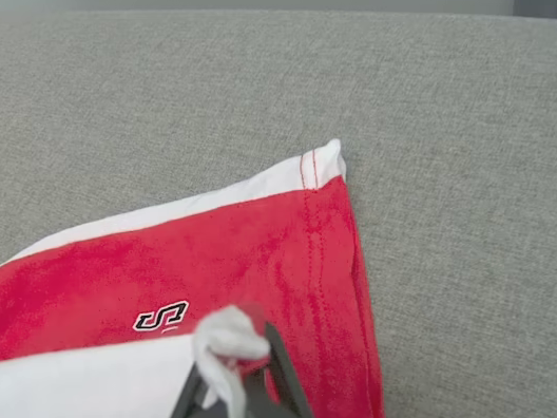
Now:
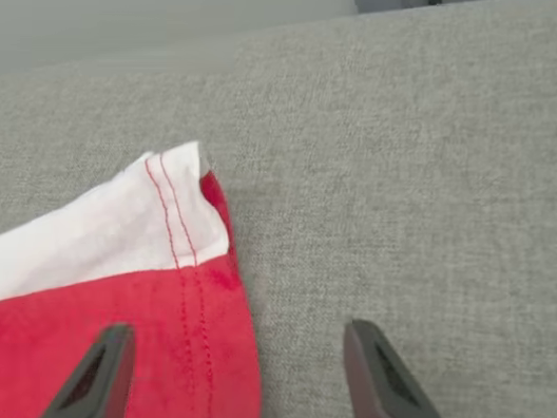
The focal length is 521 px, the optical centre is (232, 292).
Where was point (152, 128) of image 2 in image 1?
[329, 105]
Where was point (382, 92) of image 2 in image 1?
[536, 115]
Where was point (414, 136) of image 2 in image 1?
[555, 163]
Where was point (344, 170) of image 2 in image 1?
[491, 181]
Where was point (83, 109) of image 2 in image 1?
[267, 73]
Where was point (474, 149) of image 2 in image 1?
out of view
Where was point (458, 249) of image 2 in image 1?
out of view
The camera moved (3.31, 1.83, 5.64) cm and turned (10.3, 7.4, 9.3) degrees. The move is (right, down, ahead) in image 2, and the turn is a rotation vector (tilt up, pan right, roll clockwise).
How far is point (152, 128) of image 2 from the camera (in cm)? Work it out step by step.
In image 1: (329, 105)
Lens distortion: small
Corrected for the turn = (329, 105) rotated by (-10.3, -7.4, -9.3) degrees = (236, 200)
Shift in x = 236 − 152 = 84 px
Pixels from centre = 236 − 232 = 4 px
Depth = (focal length × move right − pixels from centre × move ahead) ÷ shift = (521 × 3.31 − 4 × 5.64) ÷ 84 = (1724.51 − 22.56) ÷ 84 = 1701.95 ÷ 84 = 20.3 cm
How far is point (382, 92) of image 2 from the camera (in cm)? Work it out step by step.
In image 1: (536, 115)
Lens distortion: small
Corrected for the turn = (536, 115) rotated by (-10.3, -7.4, -9.3) degrees = (419, 185)
Shift in y = 185 − 92 = 93 px
Pixels from centre = 185 − 292 = -107 px
Depth = (focal length × move down − pixels from centre × move ahead) ÷ shift = (521 × 1.83 − (-107) × 5.64) ÷ 93 = (953.43 − (-603.48)) ÷ 93 = 1556.91 ÷ 93 = 16.7 cm
